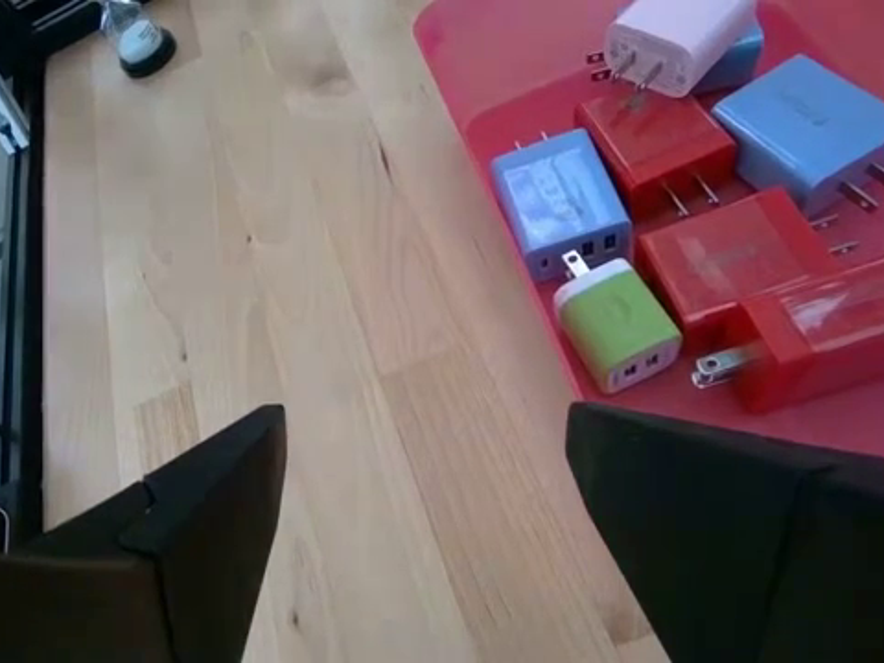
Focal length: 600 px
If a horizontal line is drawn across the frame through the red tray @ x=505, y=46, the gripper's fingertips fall below it.
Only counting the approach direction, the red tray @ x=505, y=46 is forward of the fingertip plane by 240 millimeters.
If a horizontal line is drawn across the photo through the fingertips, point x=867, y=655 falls below it.
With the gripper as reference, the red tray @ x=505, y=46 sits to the right.
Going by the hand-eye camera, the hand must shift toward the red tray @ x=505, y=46 up.
